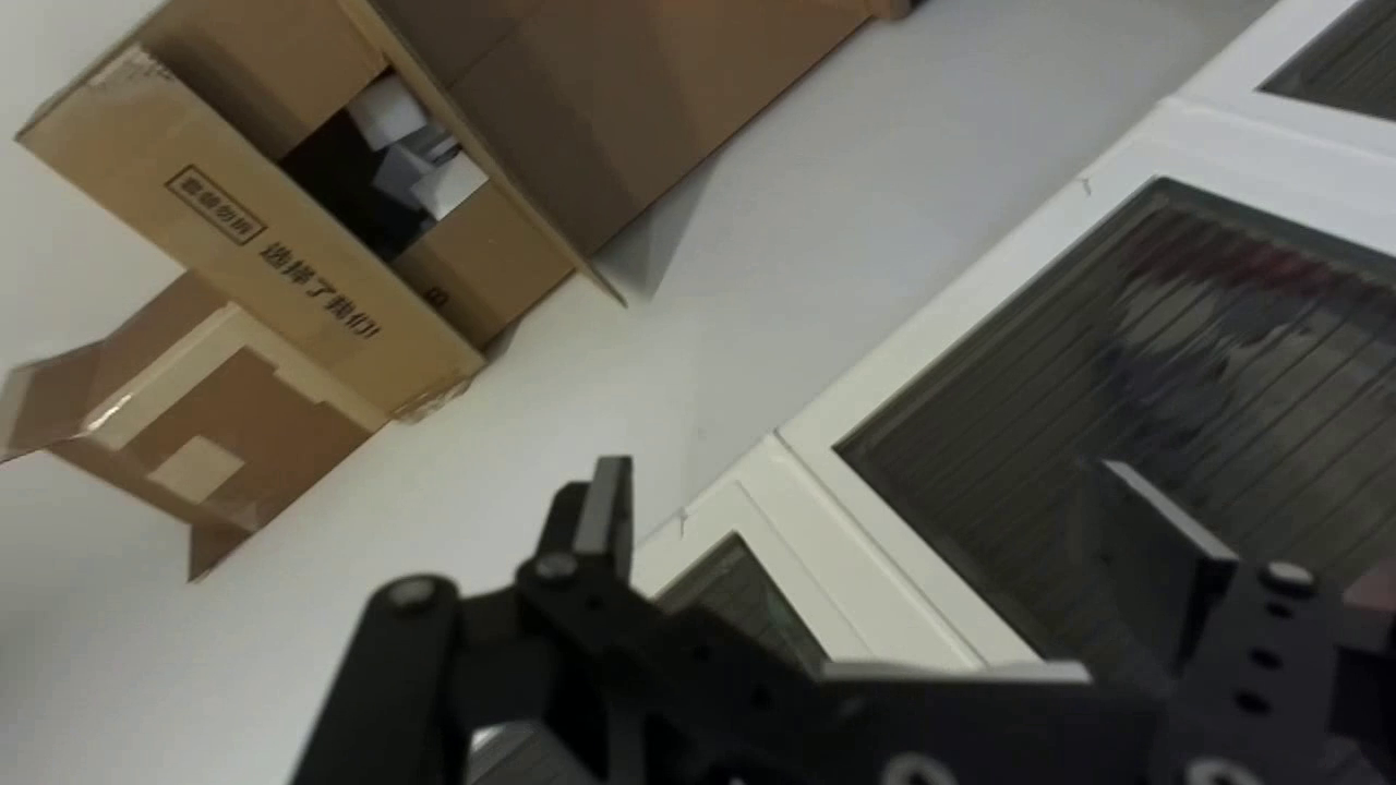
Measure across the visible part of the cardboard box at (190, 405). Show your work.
Physical span ≈ 26.7 cm
Opposite edges: (128, 491), (254, 319)
Span in pixels = √((254 − 128)² + (491 − 319)²) = 213 px
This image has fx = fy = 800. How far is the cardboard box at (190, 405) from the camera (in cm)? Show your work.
Depth = focal length × physical span ÷ span in pixels = 800 × 26.7 ÷ 213 = 100.3 cm
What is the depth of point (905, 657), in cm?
29.7
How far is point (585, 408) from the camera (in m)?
0.94
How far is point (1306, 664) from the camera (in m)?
0.09
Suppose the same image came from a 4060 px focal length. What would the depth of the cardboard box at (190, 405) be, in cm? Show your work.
Depth = focal length × physical span ÷ span in pixels = 4060 × 26.7 ÷ 213 = 508.9 cm
